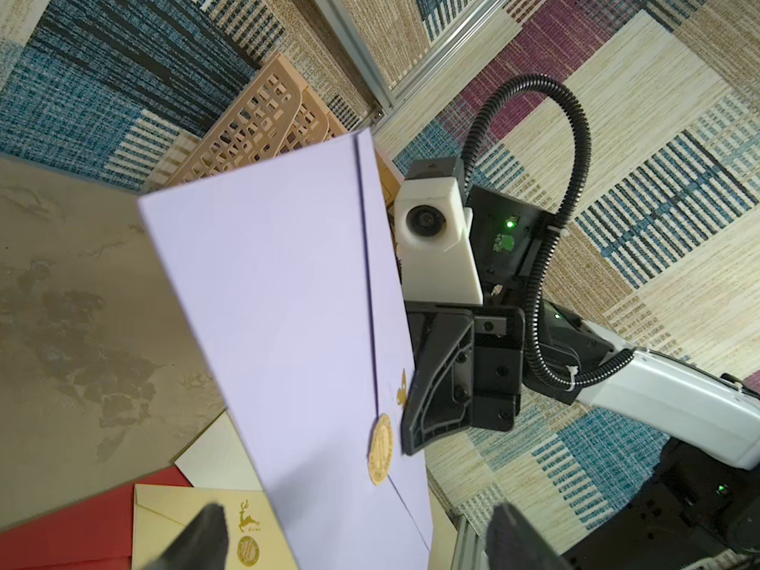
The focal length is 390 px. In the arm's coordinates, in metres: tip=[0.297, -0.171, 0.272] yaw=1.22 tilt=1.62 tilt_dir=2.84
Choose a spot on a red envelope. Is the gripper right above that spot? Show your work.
Red envelope: at (52, 559)
Spot straight below the gripper: (303, 567)
Gap right in the picture ≈ -0.031 m
Gap up in the picture ≈ 0.103 m
Picture right, in the arm's axes = (cos(yaw), sin(yaw)) = (cos(1.22), sin(1.22)) = (0.344, 0.939)
Picture up, in the arm's axes = (-sin(yaw), cos(yaw)) = (-0.939, 0.344)
Move = gap right * picture right + gap up * picture up = -0.031 * (0.344, 0.939) + 0.103 * (-0.939, 0.344) = (-0.107, 0.006) m
New position = tip + move = (0.297, -0.171) + (-0.107, 0.006) = (0.190, -0.165) m
Distance to move = sqrt((-0.107)^2 + 0.006^2) = 0.107 m
Lined up (within 0.02 m)? 0.107 >= 0.02, so no
